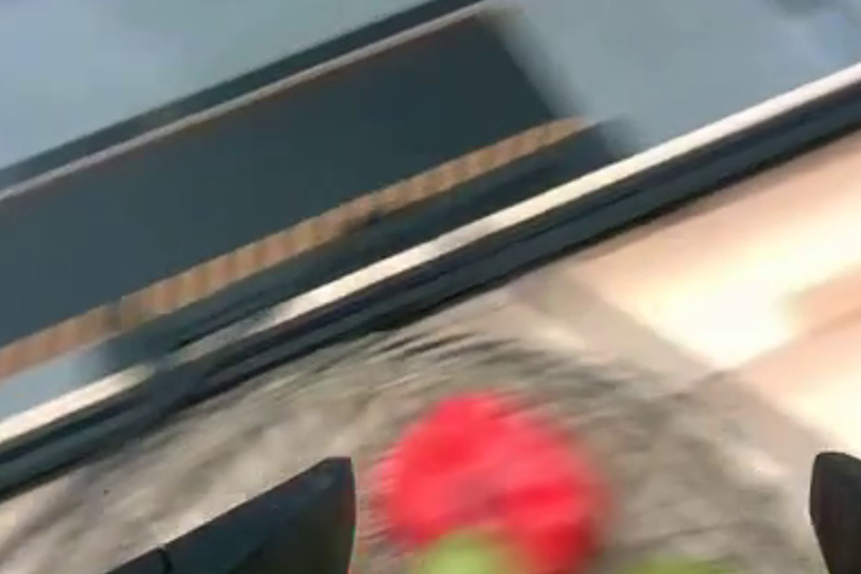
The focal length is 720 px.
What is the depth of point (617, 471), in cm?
32.4
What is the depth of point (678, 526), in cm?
31.0
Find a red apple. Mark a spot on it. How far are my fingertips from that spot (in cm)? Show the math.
Where the fingertips would meet: pixel (583, 490), depth ~ 11.0 cm
Red apple: pixel (493, 486), depth ~ 24.9 cm
Ahead = object depth - fingertip depth = 24.9 - 11.0 = 13.9 cm
Right of the fingertips ~ -1.8 cm
Down from the fingertips ~ 2.3 cm
Total distance = sqrt(ahead**2 + right**2 + down**2) = sqrt(13.9**2 + (-1.8)**2 + 2.3**2) = 14.2 cm
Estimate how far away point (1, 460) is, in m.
0.345
